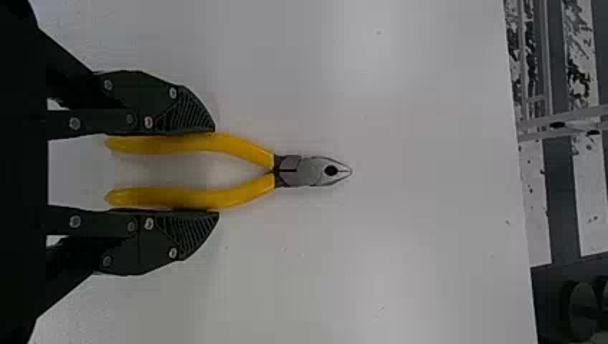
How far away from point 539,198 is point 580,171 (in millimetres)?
440

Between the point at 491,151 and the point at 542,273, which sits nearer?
the point at 491,151

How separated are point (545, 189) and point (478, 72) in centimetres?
173.3

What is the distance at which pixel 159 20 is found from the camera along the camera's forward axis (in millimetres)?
193

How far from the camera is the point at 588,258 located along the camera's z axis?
1774 millimetres

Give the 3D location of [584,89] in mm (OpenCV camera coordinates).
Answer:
(1685, -497, 1889)

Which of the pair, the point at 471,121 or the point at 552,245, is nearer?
the point at 471,121

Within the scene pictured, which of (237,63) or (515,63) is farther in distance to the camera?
(515,63)

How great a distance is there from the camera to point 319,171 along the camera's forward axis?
0.759 ft

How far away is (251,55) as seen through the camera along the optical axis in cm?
21.9

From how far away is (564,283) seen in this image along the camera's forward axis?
1.657 m

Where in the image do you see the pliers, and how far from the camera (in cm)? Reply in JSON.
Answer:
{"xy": [297, 171], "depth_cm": 22.7}

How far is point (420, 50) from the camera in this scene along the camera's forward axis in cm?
28.3

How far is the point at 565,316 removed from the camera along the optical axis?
1644 millimetres

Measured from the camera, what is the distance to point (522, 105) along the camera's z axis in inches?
63.15

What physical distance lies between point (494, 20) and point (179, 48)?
0.321 metres

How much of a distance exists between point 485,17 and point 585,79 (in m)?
2.238

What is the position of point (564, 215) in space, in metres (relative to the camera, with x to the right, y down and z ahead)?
(1.409, 0.249, 1.702)
